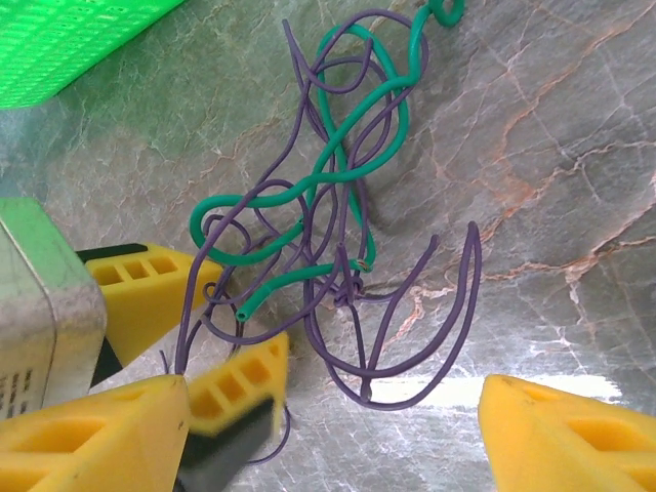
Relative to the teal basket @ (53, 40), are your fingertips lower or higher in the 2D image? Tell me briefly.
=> The fingertips are lower in the 2D image.
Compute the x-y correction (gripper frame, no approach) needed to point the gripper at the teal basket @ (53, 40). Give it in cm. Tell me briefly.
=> You'd move 11.4 cm left and 7.6 cm up.
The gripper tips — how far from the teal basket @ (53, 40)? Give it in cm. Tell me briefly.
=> Close to 17.8 cm.
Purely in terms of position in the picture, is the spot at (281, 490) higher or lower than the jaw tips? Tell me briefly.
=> In the picture, the spot at (281, 490) appears lower than the jaw tips.
